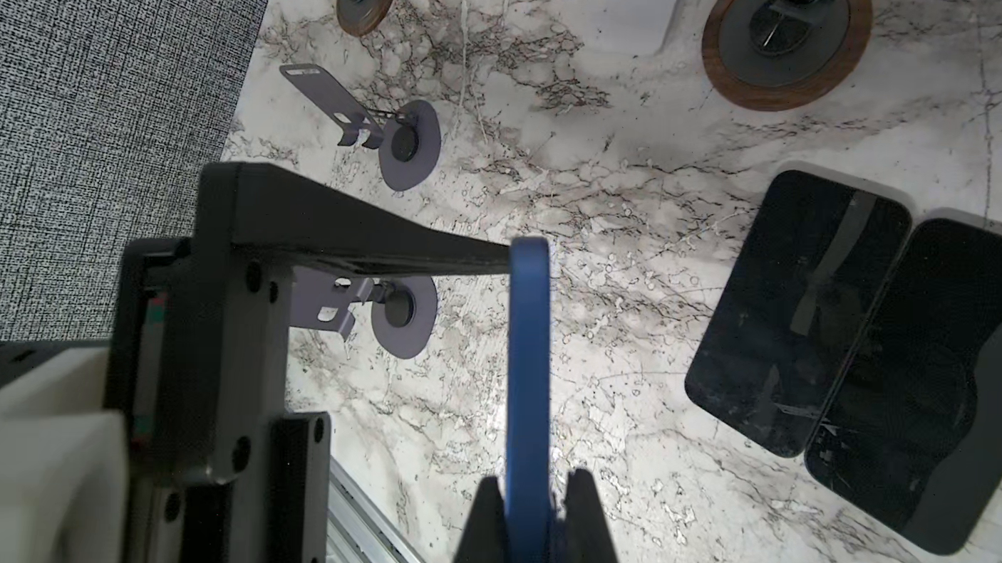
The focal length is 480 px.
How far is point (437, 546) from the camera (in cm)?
39.6
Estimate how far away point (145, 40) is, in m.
0.63
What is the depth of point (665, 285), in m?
0.32
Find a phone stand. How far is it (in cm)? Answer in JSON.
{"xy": [410, 129], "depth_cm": 46.4}
